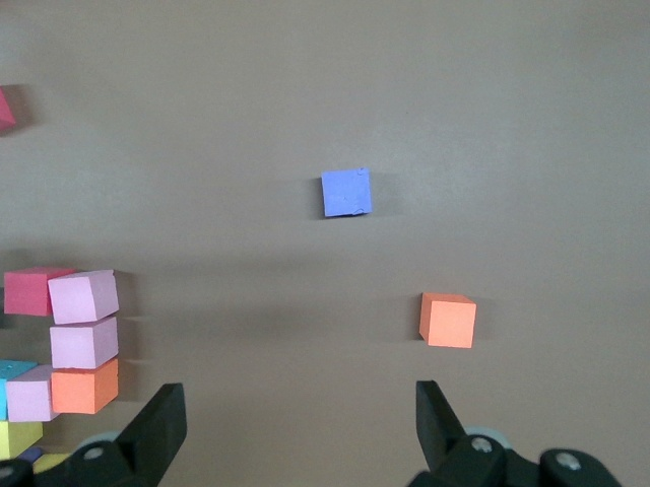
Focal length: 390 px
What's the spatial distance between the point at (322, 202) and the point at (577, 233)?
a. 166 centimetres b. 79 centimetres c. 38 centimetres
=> c.
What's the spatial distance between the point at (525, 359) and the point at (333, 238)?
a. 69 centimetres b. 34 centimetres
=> b.
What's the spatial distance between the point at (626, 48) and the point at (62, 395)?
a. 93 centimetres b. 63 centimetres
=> a.
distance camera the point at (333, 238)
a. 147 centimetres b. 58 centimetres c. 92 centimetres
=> b.
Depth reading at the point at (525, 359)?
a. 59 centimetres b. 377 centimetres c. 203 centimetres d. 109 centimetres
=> a.
